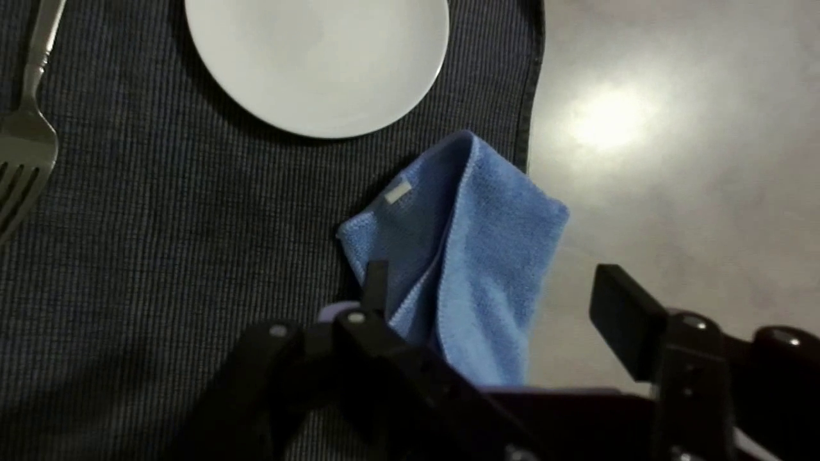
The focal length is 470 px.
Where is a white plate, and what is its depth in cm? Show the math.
Location: (319, 63)
Opposite edges: (207, 69), (440, 69)
Size in pixels = 440 - 207 = 233 px
Physical size ≈ 13.2 cm
Distance = focal length · physical size / size in pixels = 470 · 13.2 / 233 = 26.6 cm
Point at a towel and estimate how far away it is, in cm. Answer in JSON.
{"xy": [493, 231], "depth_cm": 28.3}
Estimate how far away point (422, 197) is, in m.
0.277
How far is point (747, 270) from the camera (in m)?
0.352
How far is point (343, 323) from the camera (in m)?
0.117
